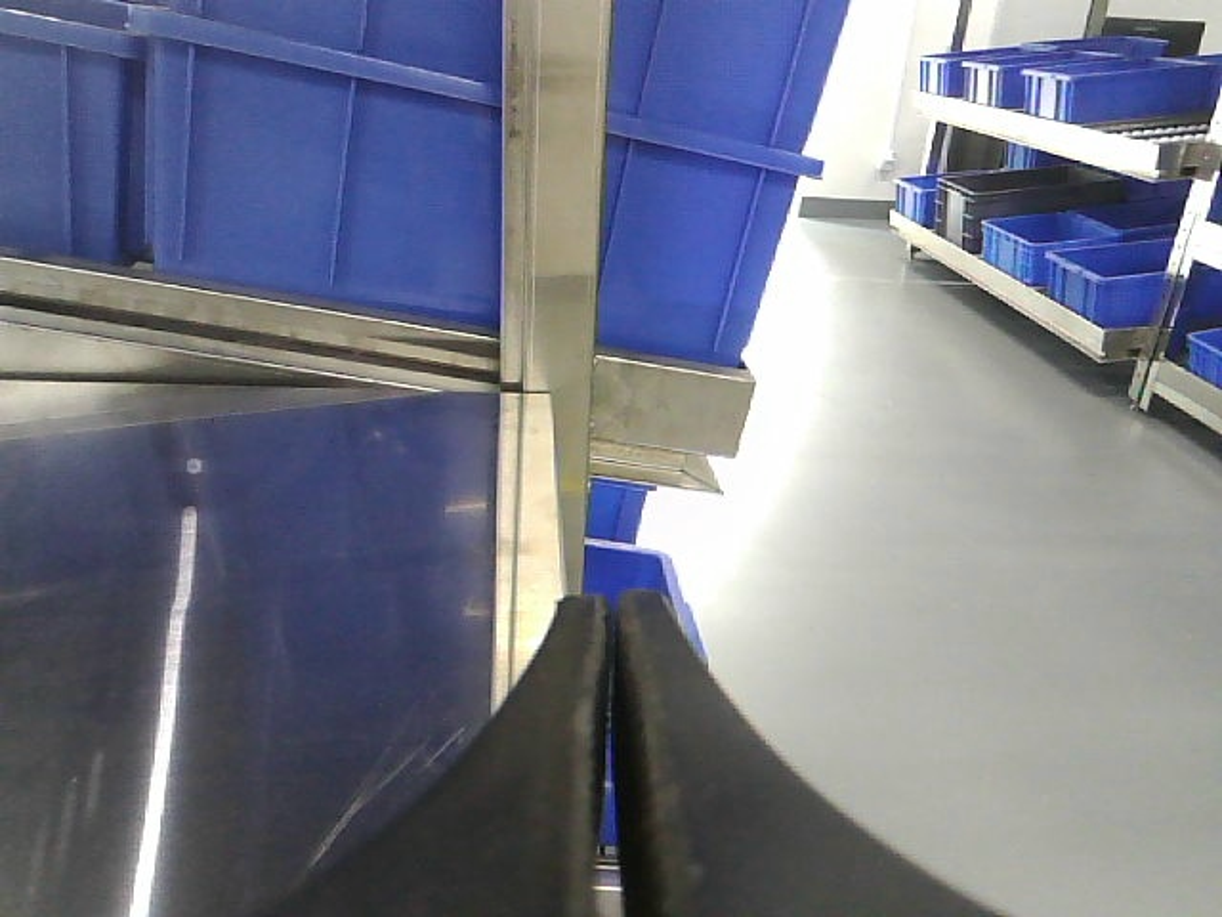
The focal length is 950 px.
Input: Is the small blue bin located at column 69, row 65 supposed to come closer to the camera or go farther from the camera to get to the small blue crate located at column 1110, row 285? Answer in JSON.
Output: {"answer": "farther"}
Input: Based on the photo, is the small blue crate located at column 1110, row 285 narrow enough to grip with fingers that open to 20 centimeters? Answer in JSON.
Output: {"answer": false}
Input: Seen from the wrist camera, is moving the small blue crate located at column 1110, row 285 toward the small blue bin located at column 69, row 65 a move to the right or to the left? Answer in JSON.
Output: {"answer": "left"}
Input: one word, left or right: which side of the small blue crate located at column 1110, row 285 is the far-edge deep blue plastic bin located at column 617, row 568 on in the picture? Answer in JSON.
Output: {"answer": "left"}
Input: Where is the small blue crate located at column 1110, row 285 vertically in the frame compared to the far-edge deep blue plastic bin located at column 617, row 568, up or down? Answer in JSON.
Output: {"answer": "up"}
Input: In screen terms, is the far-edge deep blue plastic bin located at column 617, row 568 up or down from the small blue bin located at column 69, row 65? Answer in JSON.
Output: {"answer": "down"}
